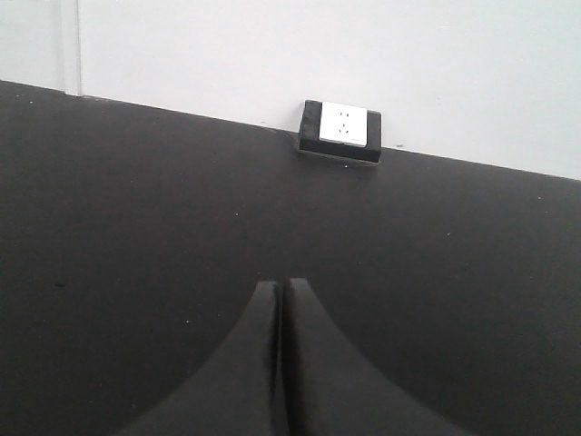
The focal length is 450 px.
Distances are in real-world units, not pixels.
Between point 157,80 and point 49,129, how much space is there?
0.218m

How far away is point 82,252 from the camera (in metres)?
0.456

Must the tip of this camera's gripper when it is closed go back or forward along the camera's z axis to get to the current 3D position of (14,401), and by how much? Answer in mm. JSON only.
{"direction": "forward", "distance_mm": 188}

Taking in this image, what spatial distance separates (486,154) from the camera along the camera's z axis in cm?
88.6

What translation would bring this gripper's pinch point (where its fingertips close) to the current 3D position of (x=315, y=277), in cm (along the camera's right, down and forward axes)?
(3.7, 5.7, 36.3)

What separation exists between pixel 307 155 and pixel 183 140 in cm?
21.0

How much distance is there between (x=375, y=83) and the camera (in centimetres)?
82.2

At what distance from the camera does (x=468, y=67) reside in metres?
0.803

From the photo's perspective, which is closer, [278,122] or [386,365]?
[386,365]

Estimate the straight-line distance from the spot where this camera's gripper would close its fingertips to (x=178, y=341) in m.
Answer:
0.285

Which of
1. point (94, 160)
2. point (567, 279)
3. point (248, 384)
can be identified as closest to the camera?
point (248, 384)

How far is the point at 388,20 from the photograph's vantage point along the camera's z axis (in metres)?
0.767

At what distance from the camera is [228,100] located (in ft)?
2.775

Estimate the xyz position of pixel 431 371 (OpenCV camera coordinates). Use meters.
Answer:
(0.132, 0.153, 0.396)

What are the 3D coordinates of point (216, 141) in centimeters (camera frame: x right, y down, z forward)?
(-11.0, -9.5, 76.0)

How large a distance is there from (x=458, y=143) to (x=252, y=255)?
0.558m

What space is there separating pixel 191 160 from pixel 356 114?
0.321 metres

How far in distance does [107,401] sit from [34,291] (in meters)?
0.138

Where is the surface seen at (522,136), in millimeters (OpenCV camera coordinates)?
(461, -116, 867)

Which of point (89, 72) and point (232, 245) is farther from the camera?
point (89, 72)

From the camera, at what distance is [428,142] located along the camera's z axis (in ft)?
2.875

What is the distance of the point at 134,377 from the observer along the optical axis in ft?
1.119

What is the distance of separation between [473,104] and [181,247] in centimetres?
62.4

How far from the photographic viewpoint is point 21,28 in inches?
31.19

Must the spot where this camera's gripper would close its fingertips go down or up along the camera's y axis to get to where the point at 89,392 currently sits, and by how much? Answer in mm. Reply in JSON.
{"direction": "down", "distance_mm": 110}

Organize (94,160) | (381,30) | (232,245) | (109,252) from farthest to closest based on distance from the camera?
(381,30) → (94,160) → (232,245) → (109,252)

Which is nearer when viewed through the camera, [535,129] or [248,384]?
[248,384]
